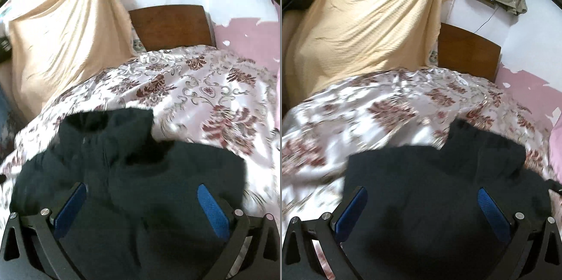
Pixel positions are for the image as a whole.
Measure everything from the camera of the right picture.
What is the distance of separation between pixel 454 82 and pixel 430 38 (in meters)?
0.520

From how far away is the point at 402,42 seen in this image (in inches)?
27.75

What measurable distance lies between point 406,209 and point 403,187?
1.45 inches

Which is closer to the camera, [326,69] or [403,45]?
[326,69]

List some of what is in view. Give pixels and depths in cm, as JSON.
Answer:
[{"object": "floral bedspread", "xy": [356, 116], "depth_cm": 33.6}, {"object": "dark padded jacket", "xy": [435, 189], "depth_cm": 20.6}]

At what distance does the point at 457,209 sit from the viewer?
0.180 m

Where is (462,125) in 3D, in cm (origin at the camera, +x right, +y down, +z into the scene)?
(8.3, -3.0, 26.3)

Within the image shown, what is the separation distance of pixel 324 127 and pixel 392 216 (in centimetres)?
25.9

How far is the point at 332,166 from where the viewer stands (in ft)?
0.661

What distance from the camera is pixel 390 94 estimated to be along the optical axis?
1.520 feet

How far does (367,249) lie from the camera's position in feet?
0.362

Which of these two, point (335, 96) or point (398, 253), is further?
point (335, 96)

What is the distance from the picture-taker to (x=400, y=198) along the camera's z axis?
6.94 inches

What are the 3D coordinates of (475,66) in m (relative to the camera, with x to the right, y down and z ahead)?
(0.551, -0.784, 1.160)

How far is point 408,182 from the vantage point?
20.2 centimetres

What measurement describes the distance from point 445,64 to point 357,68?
0.860 metres

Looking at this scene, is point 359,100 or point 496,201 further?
point 359,100

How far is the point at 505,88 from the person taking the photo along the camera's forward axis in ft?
3.723
